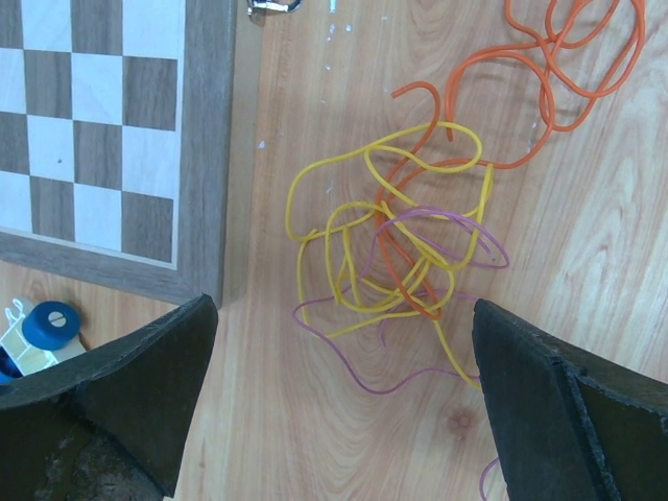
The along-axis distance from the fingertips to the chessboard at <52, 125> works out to 4.3 in.
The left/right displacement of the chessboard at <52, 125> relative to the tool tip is 5.7 in to the left.
